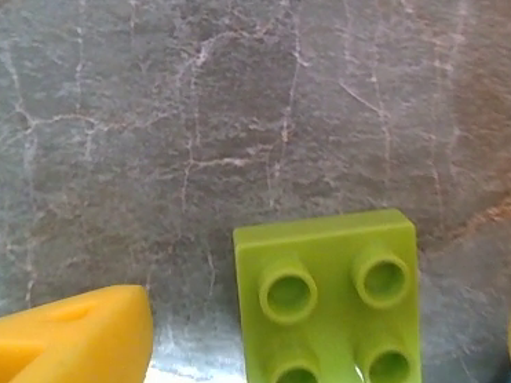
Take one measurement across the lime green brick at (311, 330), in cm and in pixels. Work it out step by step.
Real span ≈ 3.1 cm
Endpoints: (242, 334), (420, 324)
Span in the image = √((420 − 242)² + (334 − 324)²) = 178 px
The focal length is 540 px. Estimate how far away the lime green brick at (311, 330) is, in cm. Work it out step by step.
Depth = focal length × real span ÷ span in the image = 540 × 3.1 ÷ 178 = 9.4 cm
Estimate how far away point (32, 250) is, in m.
0.092
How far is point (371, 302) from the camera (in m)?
0.089
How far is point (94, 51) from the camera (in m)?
0.090
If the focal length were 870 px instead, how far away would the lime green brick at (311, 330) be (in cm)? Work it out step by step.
Depth = focal length × real span ÷ span in the image = 870 × 3.1 ÷ 178 = 15.2 cm
